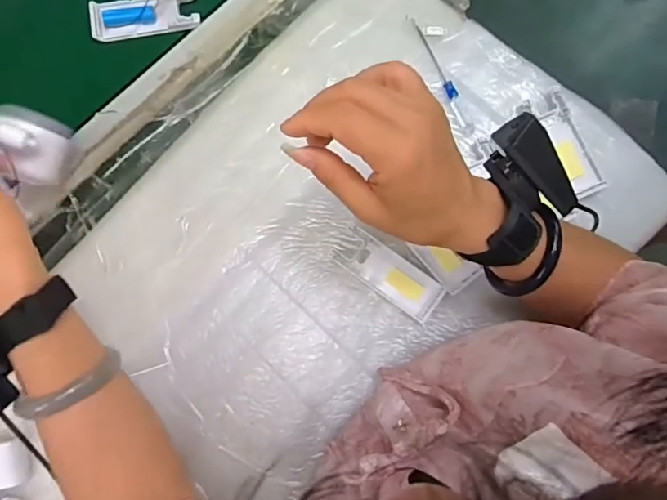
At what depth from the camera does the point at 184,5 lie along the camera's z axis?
0.496 metres

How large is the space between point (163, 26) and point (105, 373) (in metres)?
0.336

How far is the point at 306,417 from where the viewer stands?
437mm

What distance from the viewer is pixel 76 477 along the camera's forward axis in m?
0.345

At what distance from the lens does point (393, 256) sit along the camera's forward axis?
1.471ft

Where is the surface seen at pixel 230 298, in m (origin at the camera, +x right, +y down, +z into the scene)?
(-0.093, 0.045, 0.453)

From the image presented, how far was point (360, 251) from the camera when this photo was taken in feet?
1.481

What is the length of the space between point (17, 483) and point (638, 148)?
623mm

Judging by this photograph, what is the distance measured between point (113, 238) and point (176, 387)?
15.1 cm

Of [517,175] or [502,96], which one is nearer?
[517,175]

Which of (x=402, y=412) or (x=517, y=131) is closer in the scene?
(x=517, y=131)

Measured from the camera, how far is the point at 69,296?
356mm

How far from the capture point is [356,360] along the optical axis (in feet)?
1.451

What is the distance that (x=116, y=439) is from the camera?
1.198 feet

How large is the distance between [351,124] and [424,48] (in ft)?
0.848

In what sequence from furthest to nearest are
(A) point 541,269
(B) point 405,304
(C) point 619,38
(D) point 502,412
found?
1. (C) point 619,38
2. (B) point 405,304
3. (A) point 541,269
4. (D) point 502,412

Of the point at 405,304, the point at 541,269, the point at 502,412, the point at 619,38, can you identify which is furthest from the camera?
the point at 619,38

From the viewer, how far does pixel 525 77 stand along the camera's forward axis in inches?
18.35

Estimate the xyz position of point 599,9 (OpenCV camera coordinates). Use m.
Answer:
(0.272, -0.246, 0.495)

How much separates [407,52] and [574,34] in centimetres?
17.1

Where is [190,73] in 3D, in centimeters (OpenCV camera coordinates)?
(-13.9, -17.1, 48.4)

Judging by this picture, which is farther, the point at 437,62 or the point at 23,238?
the point at 437,62

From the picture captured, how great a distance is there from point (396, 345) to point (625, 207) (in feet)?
0.825
